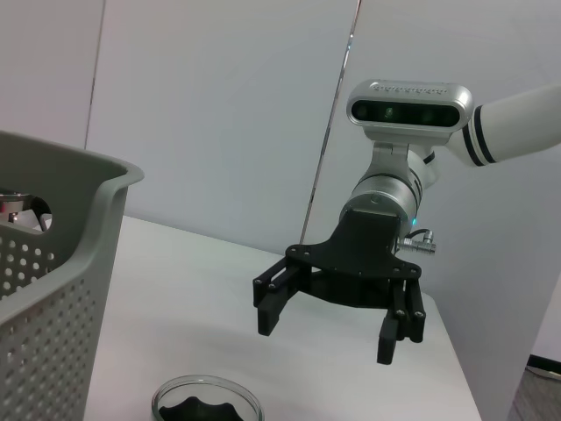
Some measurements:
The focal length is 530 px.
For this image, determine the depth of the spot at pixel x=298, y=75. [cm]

83.5 cm

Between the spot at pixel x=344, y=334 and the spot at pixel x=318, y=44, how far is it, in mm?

444 mm

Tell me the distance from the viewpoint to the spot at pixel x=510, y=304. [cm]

84.5 cm

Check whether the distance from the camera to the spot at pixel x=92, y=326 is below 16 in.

Yes

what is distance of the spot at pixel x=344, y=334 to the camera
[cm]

63.5 cm

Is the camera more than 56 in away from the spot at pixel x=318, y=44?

No

